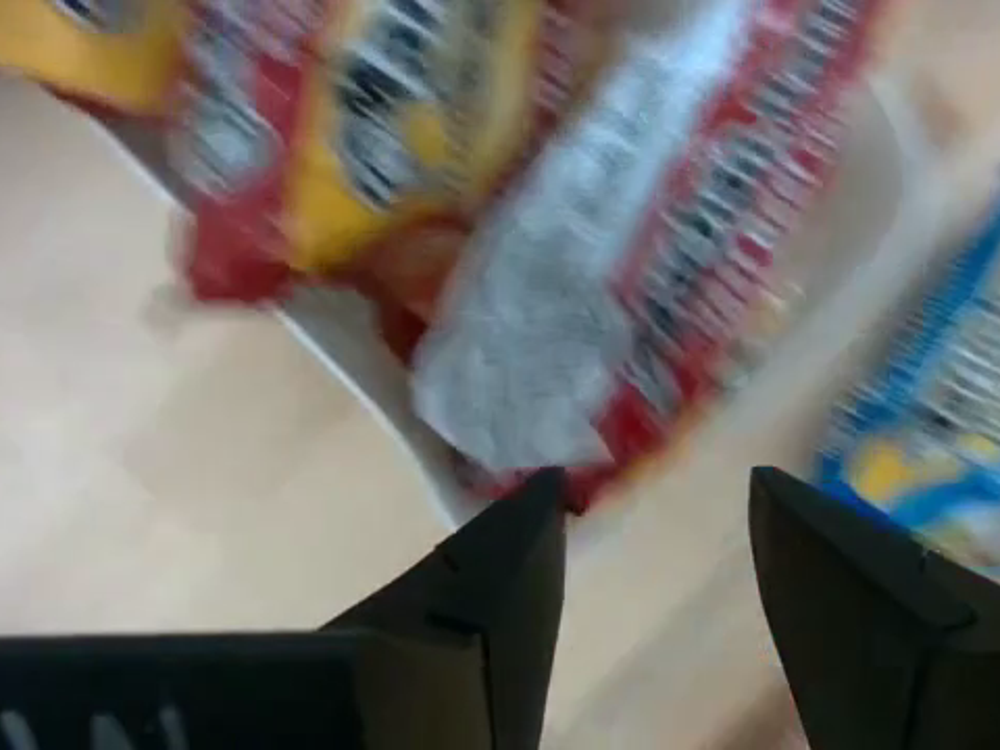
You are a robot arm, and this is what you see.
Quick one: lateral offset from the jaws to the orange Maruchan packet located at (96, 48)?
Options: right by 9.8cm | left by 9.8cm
left by 9.8cm

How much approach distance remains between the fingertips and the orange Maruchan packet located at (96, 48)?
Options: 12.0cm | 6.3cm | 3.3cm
3.3cm

